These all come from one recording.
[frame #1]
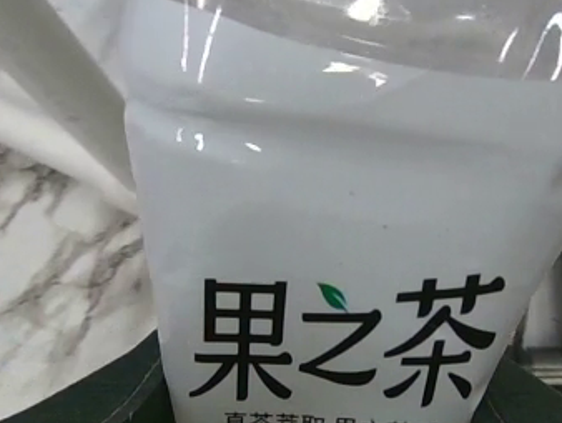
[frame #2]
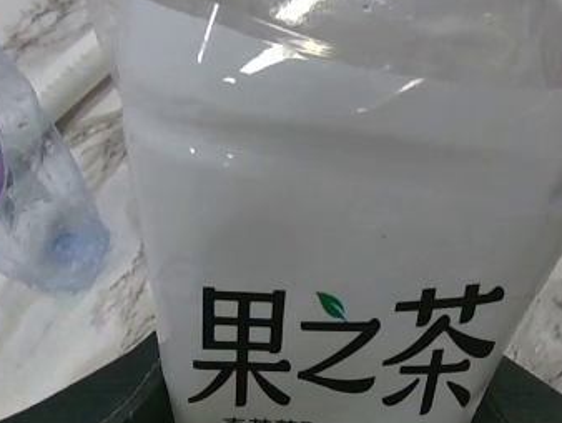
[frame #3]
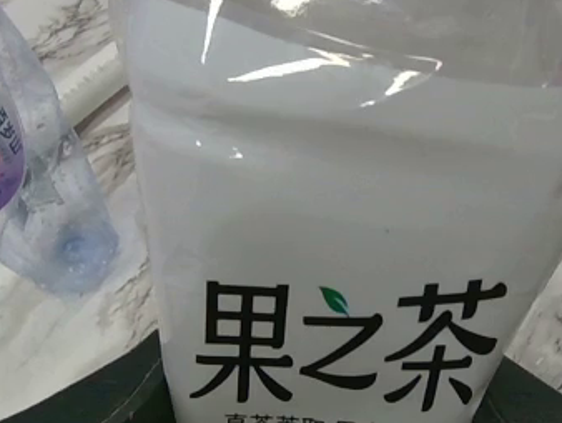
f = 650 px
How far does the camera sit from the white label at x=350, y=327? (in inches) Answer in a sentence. It's about 3.2 inches away.
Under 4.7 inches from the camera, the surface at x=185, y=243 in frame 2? yes
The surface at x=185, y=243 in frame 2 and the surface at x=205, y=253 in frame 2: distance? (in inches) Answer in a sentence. The distance is about 0.1 inches.
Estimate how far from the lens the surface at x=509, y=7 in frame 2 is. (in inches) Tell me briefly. 3.0 inches.
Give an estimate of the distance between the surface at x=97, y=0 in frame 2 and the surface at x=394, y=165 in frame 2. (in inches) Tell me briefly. About 10.8 inches.
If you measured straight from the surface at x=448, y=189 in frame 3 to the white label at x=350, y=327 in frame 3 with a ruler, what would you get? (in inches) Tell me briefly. ~0.8 inches
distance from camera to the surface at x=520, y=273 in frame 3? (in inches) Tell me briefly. 3.1 inches from the camera.
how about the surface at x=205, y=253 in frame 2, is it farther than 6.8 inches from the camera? no
